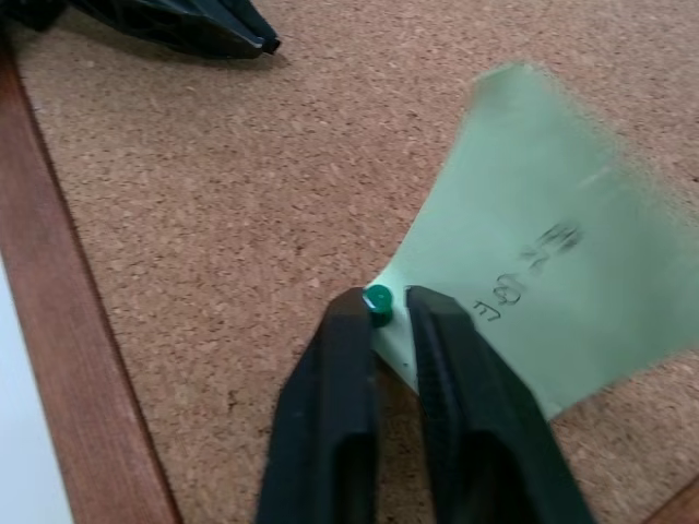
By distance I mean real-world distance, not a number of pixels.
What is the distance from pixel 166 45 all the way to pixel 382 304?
0.114m

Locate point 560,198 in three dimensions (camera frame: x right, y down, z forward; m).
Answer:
(0.041, -0.012, 0.080)

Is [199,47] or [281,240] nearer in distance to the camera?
[281,240]

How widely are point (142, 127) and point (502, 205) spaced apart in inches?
4.25

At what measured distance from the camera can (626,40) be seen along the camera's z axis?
155 millimetres

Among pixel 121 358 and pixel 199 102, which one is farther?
pixel 199 102

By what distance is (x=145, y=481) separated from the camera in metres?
0.090

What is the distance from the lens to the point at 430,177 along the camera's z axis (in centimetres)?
12.7

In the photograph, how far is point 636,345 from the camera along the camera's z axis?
76mm

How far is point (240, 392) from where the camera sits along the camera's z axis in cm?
9.9

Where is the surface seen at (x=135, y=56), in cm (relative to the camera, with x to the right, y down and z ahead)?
(-7.0, -6.9, 14.3)

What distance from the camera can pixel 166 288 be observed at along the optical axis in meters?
0.109

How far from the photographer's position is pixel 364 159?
0.128 m

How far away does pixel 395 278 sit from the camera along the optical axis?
0.110m

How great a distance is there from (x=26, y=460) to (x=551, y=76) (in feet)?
0.605

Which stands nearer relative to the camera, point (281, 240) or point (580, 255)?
point (580, 255)

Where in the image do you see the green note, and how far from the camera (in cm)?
[541,288], 8.2 cm

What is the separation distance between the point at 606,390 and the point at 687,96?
0.111 metres

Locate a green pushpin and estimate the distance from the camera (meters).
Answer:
(379, 298), 0.101 meters
